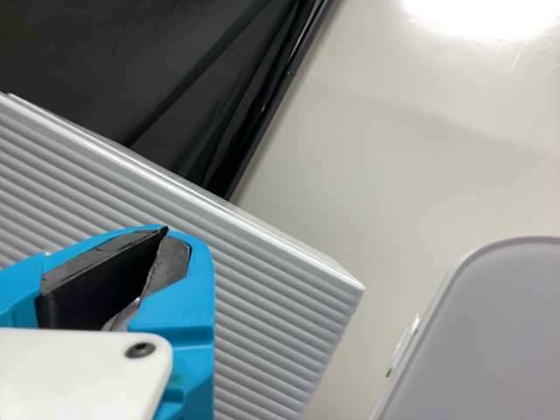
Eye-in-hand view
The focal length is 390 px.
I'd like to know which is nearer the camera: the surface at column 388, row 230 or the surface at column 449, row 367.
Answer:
The surface at column 449, row 367.
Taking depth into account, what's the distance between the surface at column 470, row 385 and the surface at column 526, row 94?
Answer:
~61.4 cm.
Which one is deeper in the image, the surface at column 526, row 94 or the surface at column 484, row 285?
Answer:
The surface at column 526, row 94.
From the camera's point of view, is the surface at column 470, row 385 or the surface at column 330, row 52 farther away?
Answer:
The surface at column 330, row 52.
